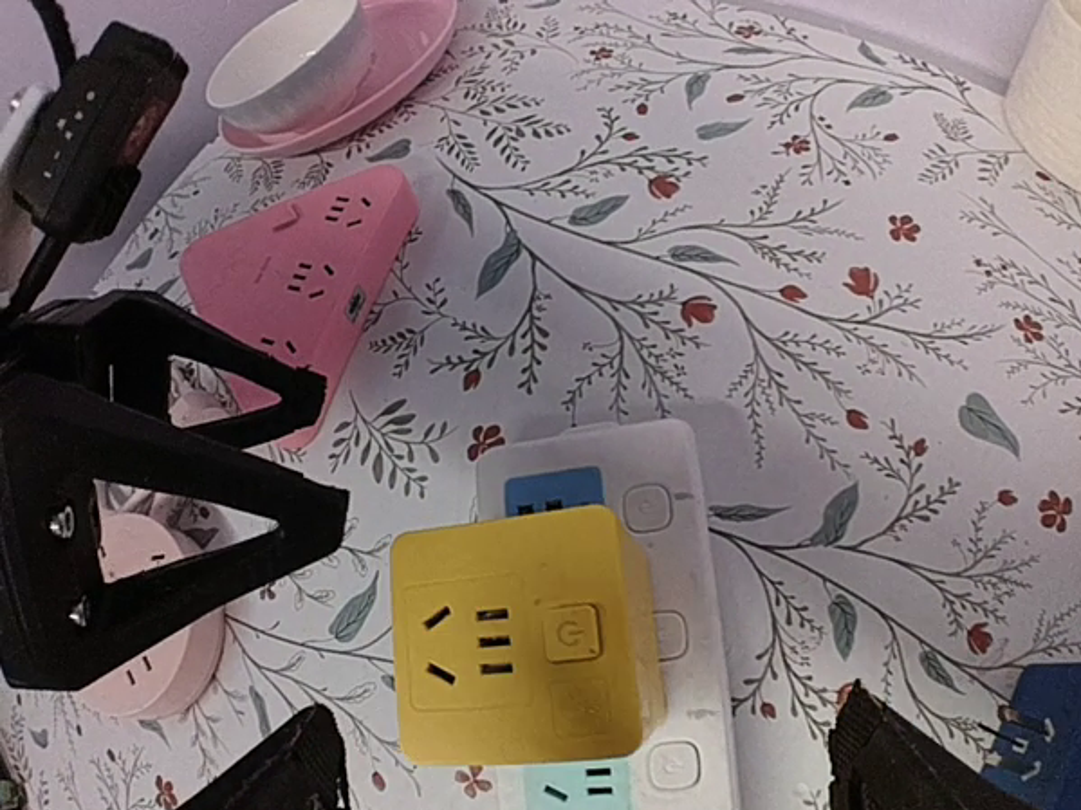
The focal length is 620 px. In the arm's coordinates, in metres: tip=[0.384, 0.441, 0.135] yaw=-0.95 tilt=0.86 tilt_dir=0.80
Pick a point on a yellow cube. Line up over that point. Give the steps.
Yellow cube: pixel (524, 614)
Spot straight below the gripper: (620, 728)
Error right in the image ≈ -0.022 m
Error up in the image ≈ 0.027 m
Image right, in the arm's axes = (cos(yaw), sin(yaw)) = (cos(-0.95), sin(-0.95)) = (0.582, -0.813)
Image up, in the arm's axes = (-sin(yaw), cos(yaw)) = (0.813, 0.582)
Move = error right · image right + error up · image up = -0.022 · (0.582, -0.813) + 0.027 · (0.813, 0.582) = (0.009, 0.034) m
Goal = tip + move = (0.384, 0.441) + (0.009, 0.034) = (0.393, 0.475) m
Distance to move = √(0.009² + 0.034²) = 0.035 m
Already lined up (within 0.02 m)? 0.035 ≥ 0.02, so no
